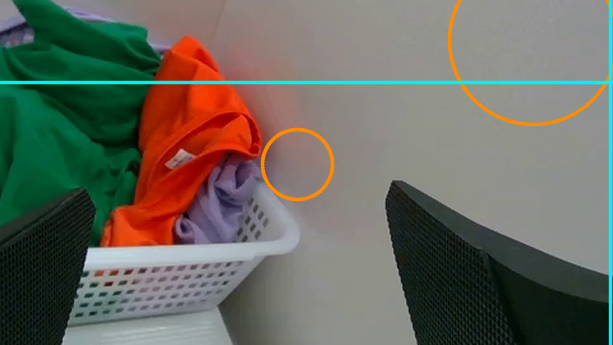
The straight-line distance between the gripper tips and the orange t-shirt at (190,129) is 32.6 cm.
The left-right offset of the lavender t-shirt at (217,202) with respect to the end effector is 2.8 cm to the left.
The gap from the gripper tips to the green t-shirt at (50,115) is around 34.7 cm.
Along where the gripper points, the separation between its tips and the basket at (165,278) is 7.6 cm.
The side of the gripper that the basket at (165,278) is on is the left.
